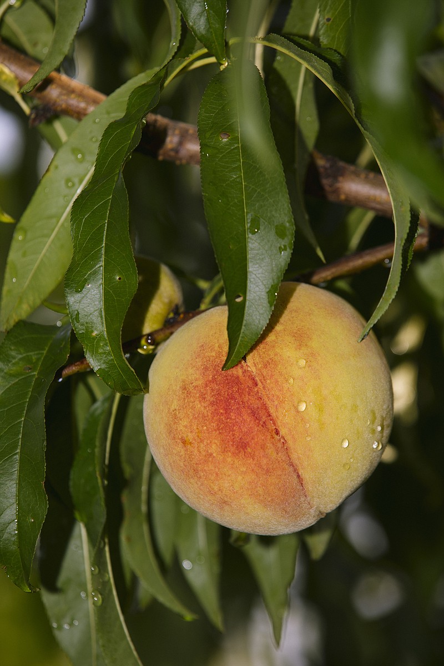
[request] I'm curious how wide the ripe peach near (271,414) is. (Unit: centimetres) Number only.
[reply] 7.2
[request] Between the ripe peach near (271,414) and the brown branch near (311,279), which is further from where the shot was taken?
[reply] brown branch
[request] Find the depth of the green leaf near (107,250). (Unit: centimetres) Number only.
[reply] 24.9
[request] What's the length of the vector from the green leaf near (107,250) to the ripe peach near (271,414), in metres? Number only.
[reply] 0.065
